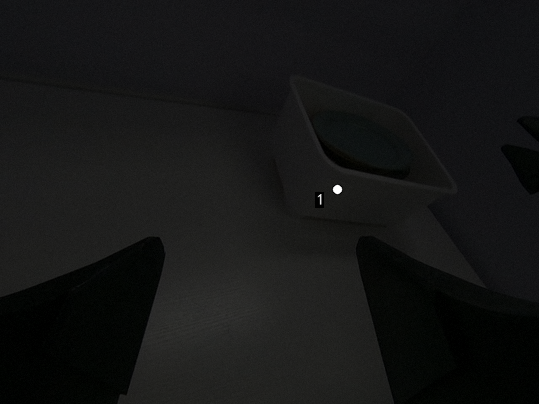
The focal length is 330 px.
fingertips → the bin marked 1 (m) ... 0.430
